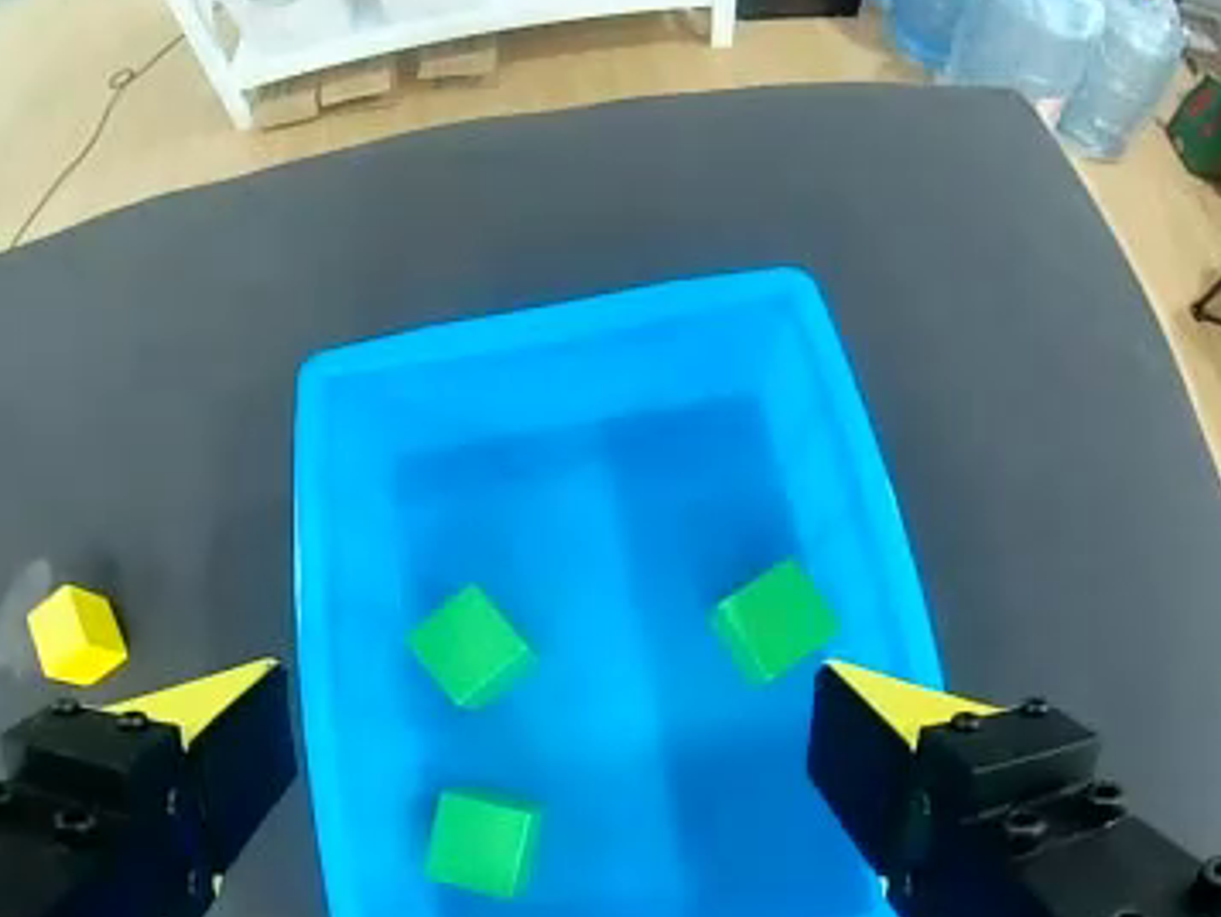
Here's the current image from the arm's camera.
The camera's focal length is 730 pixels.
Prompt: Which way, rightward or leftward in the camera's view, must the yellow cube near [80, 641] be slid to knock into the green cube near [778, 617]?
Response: rightward

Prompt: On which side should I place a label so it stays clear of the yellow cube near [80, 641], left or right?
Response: right

